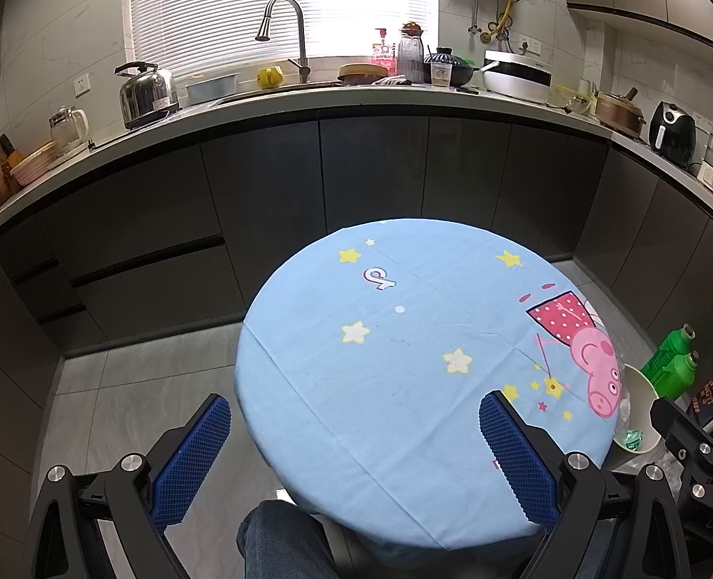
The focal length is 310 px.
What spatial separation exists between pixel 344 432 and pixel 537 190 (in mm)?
1274

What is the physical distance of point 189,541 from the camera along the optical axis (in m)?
0.562

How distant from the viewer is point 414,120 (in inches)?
33.29

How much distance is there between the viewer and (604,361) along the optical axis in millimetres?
342

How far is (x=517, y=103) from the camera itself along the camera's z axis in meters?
0.849

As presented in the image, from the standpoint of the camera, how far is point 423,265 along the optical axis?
511mm

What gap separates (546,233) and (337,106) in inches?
44.73

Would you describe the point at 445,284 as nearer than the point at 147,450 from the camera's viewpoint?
Yes

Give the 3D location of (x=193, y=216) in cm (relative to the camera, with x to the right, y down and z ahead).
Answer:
(-50.3, -23.3, 85.8)

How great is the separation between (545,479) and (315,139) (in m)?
0.917

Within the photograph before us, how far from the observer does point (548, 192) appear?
114.5 cm

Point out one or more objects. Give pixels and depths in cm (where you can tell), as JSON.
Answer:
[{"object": "green crumpled wrapper", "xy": [633, 439]}, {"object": "light blue cartoon cloth", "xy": [391, 337], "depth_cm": 40.0}, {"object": "cream waste bin", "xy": [643, 413]}]

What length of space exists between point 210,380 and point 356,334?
0.816m

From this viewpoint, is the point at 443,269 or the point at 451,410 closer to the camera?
the point at 451,410

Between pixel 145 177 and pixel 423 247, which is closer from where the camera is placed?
pixel 423 247

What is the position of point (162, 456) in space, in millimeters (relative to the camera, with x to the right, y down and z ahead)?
(-57, 48, 69)

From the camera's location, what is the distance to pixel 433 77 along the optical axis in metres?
0.946

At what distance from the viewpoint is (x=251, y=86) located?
1070 millimetres
